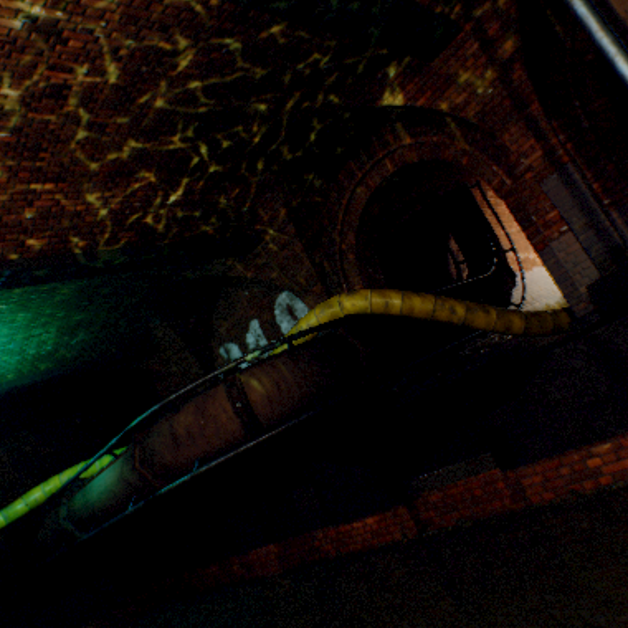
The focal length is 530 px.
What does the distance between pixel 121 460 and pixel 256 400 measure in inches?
124

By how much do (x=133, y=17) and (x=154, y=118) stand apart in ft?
5.57

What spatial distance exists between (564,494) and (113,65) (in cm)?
649

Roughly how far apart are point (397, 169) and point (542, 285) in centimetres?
990

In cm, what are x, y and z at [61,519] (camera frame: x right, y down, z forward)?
(-504, 410, 1100)

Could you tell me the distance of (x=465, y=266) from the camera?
14.2 m

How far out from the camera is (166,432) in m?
7.70

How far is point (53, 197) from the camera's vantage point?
6.66m

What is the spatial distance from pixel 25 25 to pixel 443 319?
6.34m

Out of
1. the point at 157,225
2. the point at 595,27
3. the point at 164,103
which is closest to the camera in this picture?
the point at 595,27

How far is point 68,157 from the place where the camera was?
625 centimetres

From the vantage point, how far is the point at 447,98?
7349 mm

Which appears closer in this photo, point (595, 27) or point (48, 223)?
point (595, 27)

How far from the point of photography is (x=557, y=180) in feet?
23.0

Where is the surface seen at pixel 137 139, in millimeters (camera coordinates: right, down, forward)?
(-2158, -2164, 6524)

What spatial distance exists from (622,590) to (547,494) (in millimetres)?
1127

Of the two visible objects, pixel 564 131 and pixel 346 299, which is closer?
pixel 564 131

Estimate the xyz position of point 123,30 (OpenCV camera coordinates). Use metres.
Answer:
(-1.73, -2.59, 4.78)

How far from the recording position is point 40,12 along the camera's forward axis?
4.28 m

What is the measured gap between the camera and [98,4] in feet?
14.3

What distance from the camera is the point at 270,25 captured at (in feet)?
17.5

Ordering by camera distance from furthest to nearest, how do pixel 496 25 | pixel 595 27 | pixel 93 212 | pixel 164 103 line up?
pixel 93 212 > pixel 496 25 > pixel 164 103 > pixel 595 27

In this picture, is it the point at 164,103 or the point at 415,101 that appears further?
the point at 415,101
